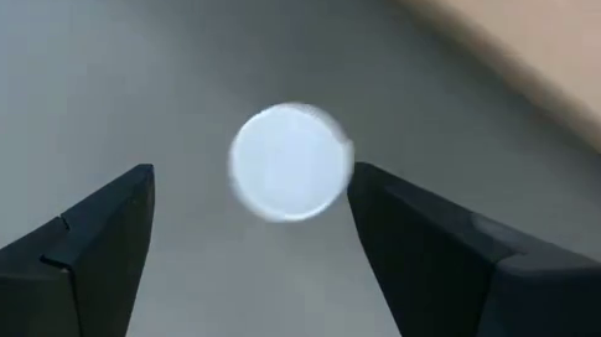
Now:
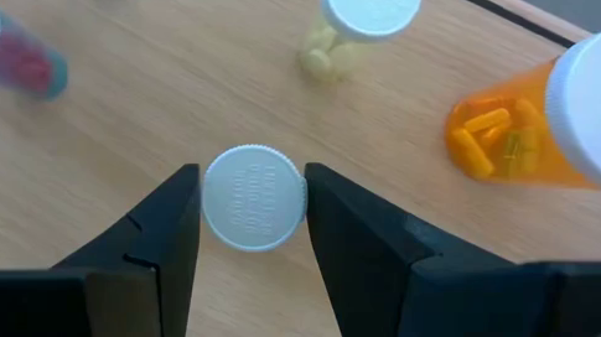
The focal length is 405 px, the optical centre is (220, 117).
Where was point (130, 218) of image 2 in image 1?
on the gripper
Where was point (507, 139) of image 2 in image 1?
out of view
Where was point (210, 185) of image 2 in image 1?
moved
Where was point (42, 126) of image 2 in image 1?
out of view
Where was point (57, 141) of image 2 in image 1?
out of view
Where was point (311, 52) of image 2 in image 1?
out of view
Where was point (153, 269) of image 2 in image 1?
on the gripper
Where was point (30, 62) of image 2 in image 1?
out of view
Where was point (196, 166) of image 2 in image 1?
on the gripper
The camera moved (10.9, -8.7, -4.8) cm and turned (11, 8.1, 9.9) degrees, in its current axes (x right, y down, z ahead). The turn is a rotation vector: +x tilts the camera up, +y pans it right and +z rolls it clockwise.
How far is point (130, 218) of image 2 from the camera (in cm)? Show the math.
Match in image 1: it moves with the camera, so can't triangulate
Depth by eye ~ 7.4 cm
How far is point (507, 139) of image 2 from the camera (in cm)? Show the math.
Match in image 1: out of view, so can't triangulate
Depth by eye ~ 13.8 cm
